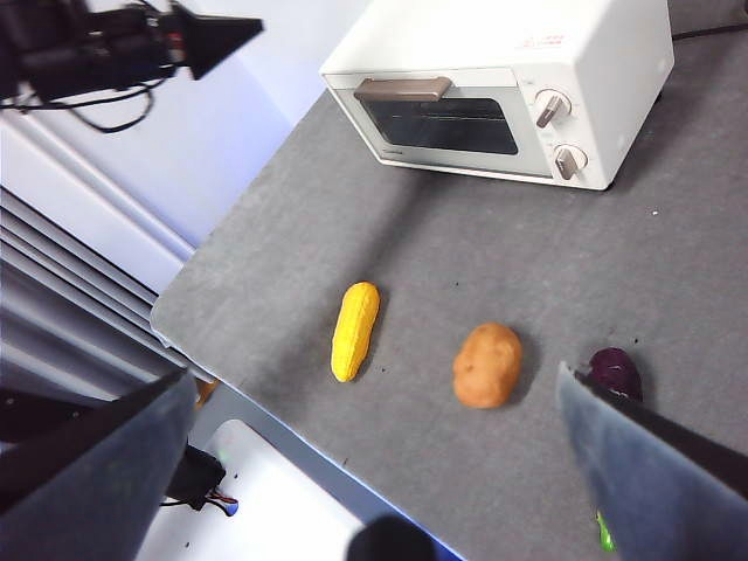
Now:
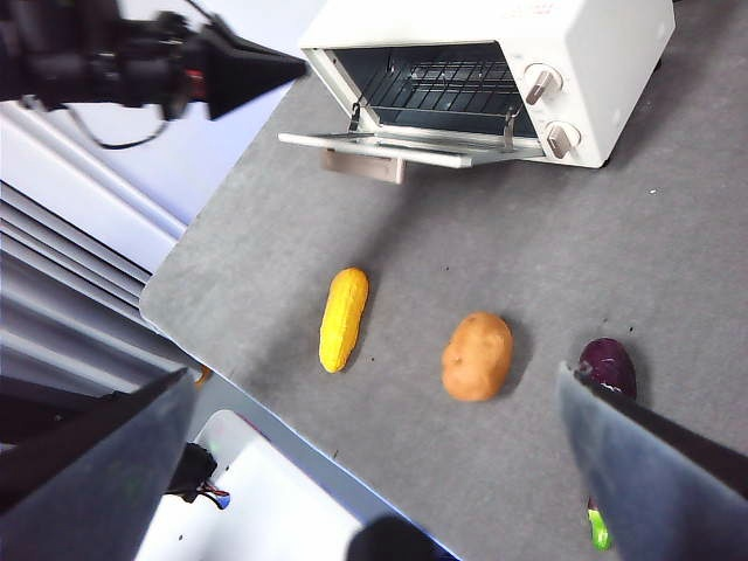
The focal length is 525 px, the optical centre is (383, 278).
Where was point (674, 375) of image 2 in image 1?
[678, 384]
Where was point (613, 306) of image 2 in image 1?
[618, 319]
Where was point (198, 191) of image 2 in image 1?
[206, 214]
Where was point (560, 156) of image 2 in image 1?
[567, 177]
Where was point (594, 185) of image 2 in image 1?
[599, 206]
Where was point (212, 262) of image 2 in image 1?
[224, 277]
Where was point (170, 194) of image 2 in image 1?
[179, 216]
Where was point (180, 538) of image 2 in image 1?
on the gripper
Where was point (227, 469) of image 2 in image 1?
[236, 477]
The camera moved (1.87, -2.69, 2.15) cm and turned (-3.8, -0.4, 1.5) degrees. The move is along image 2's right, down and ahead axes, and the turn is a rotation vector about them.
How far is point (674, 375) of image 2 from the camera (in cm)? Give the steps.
Same point in image 1: (678, 384)
Lens distortion: small
With the camera's turn undone = (678, 384) rotated by (3.8, 0.4, -1.5) degrees = (682, 341)
Disparity in y = 341 - 375 = -34 px
Pixels from centre = 341 - 278 = 63 px
Depth = (focal length * move down - pixels from centre * move ahead) / disparity = (525 * (-2.69) - 63 * 2.15) / (-34) = (-1412.25 - 135.45) / (-34) = -1547.7 / (-34) = 45.5 cm
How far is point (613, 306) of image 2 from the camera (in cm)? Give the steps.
Same point in image 1: (618, 319)
Lens distortion: small
With the camera's turn undone = (618, 319) rotated by (3.8, 0.4, -1.5) degrees = (622, 278)
Disparity in y = 278 - 306 = -28 px
Pixels from centre = 278 - 278 = 0 px
Depth = (focal length * move down - pixels from centre * move ahead) / disparity = (525 * (-2.69) - 0 * 2.15) / (-28) = (-1412.25 - 0) / (-28) = -1412.25 / (-28) = 50.4 cm
